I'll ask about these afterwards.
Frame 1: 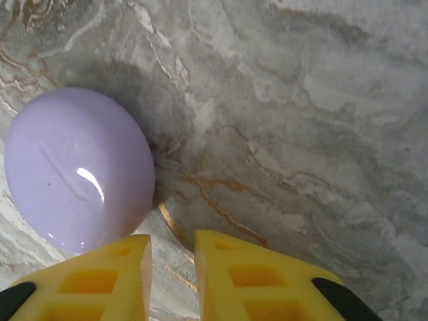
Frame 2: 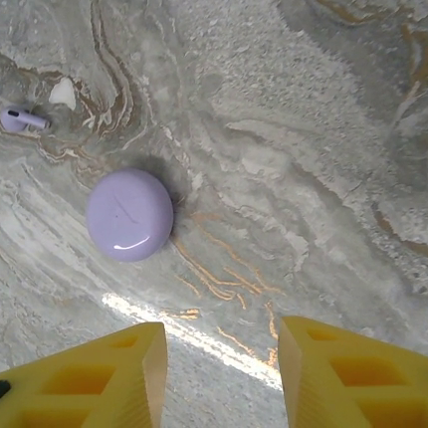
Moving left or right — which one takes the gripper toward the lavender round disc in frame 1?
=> Left
